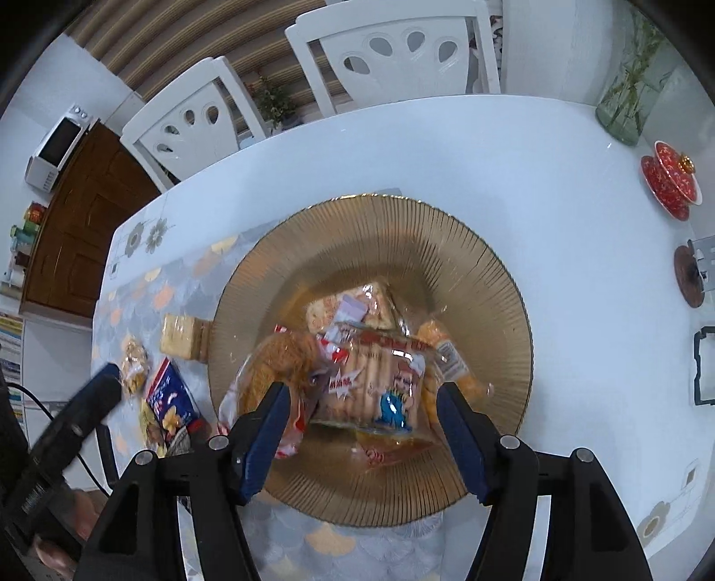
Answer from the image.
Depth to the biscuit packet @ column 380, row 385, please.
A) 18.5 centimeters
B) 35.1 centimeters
A
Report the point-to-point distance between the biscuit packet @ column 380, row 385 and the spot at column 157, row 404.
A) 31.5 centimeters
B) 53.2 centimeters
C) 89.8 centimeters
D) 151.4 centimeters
A
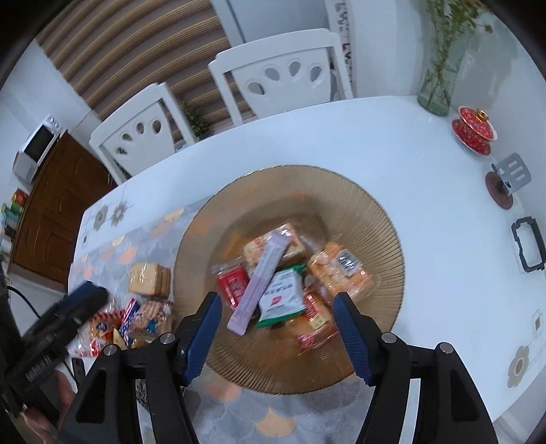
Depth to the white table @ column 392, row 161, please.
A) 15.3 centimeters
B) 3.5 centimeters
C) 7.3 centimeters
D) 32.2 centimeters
D
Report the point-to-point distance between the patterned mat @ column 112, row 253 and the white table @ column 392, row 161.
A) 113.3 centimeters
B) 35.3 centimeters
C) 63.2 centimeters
C
